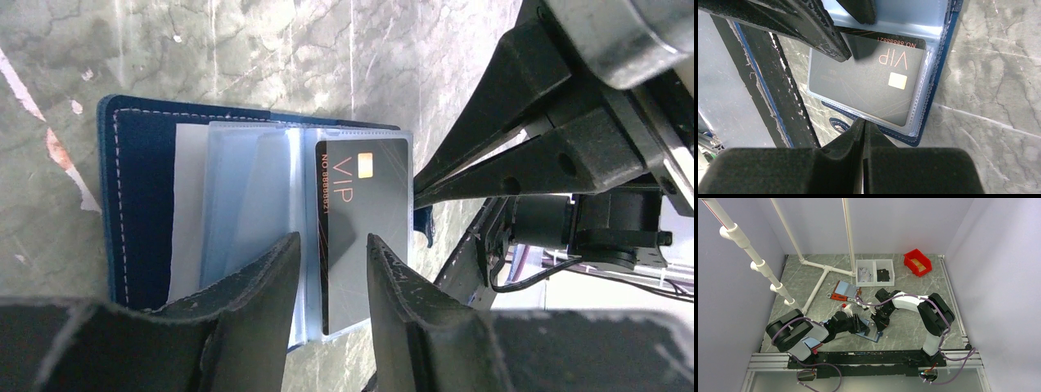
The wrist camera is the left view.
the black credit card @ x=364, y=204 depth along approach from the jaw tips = 2 cm
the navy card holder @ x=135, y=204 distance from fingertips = 7 cm
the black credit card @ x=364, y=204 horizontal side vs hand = right
